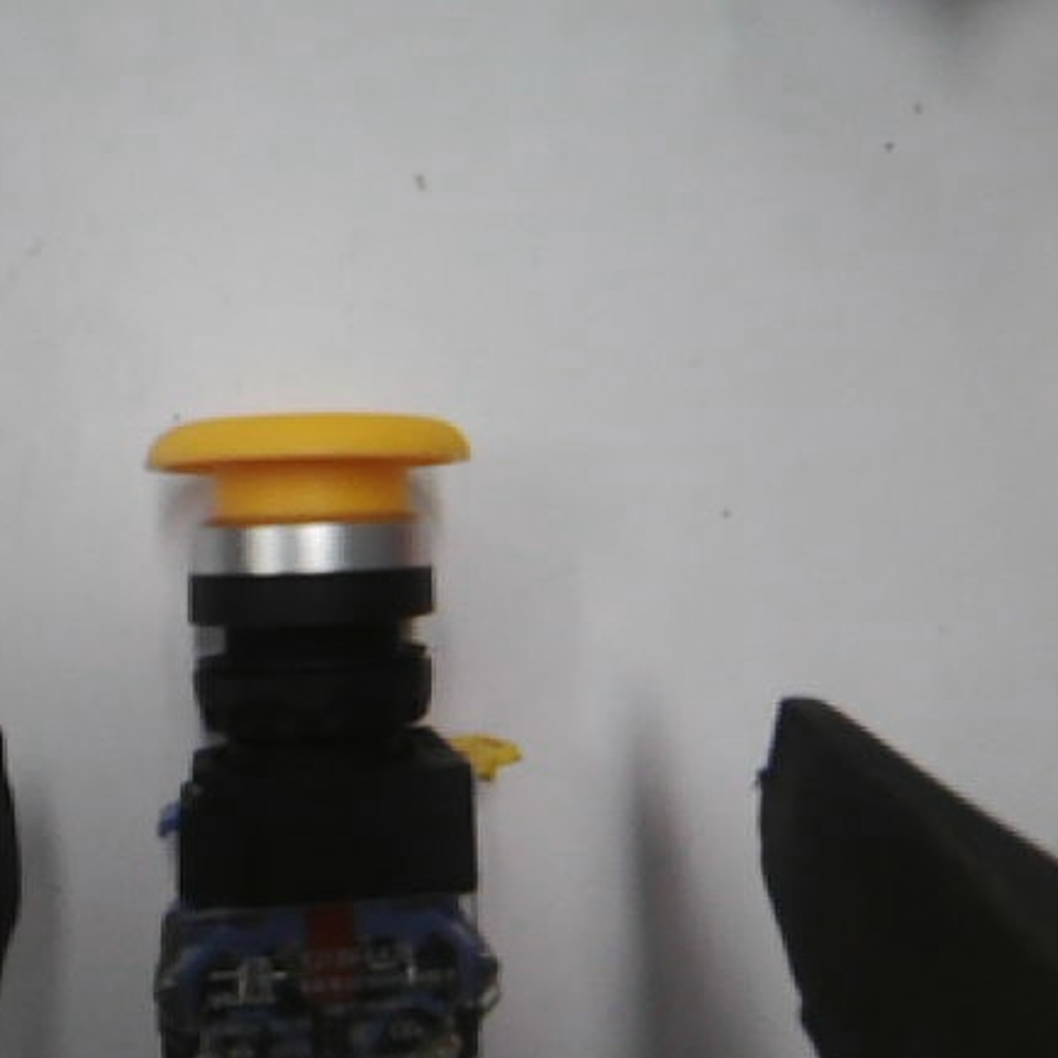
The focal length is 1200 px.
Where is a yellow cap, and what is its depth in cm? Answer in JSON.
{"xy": [286, 469], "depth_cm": 13.2}
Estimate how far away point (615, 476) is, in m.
0.169
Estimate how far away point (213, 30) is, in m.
0.167
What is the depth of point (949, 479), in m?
0.177
